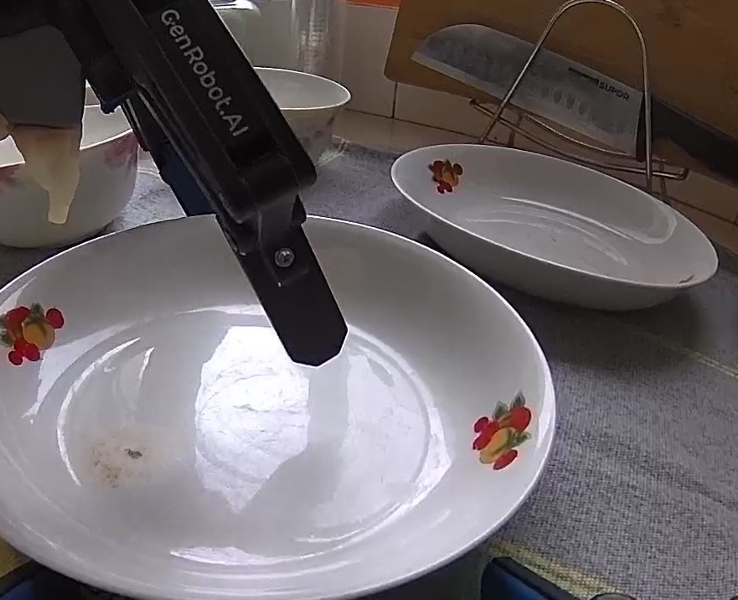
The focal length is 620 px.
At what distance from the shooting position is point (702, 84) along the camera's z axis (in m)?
0.38

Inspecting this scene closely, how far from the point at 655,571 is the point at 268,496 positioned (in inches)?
4.58

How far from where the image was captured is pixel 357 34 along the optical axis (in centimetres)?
55.7

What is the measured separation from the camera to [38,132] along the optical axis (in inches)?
6.67

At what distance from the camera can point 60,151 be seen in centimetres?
17.2

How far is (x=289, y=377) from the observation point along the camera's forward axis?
20.6 cm

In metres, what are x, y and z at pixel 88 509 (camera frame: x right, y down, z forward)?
(-0.074, 0.054, 0.147)

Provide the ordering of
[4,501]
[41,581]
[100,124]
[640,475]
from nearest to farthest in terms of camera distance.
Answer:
1. [41,581]
2. [4,501]
3. [640,475]
4. [100,124]

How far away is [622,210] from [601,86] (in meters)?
0.10

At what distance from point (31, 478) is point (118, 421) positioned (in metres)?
0.04

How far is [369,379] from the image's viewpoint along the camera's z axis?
20.8cm

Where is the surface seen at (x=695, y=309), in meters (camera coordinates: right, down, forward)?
(0.179, -0.002, 0.309)

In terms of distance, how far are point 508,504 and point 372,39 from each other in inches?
20.39

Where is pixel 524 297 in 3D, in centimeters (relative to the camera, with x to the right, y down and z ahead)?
(7.3, -0.3, 28.7)

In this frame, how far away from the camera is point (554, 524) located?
170 millimetres

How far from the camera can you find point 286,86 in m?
0.44

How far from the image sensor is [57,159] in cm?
17.2

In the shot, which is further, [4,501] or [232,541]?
[232,541]

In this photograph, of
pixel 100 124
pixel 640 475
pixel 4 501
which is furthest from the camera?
pixel 100 124

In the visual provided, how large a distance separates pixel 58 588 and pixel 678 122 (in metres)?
0.43

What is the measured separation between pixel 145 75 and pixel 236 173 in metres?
0.03

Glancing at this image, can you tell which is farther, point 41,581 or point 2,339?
point 2,339
